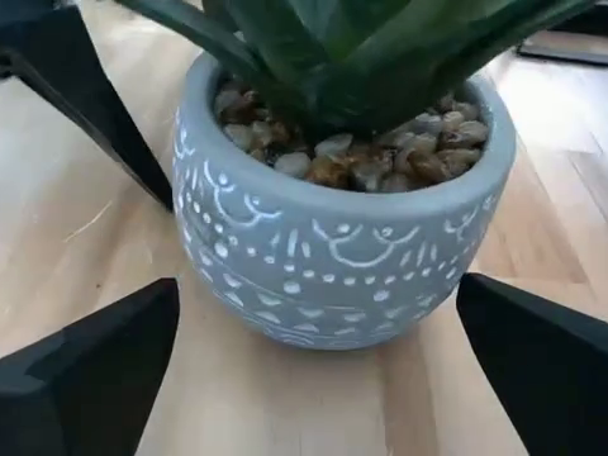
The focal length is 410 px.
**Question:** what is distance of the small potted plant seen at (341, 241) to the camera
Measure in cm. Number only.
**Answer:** 8.5

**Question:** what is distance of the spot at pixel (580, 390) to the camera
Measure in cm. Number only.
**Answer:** 7.0

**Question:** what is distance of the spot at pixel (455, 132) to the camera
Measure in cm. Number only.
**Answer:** 10.9

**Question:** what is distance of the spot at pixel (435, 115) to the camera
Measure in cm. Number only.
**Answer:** 11.2

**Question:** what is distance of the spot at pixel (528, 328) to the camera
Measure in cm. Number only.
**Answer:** 8.1

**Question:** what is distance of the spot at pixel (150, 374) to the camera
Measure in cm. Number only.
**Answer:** 8.5

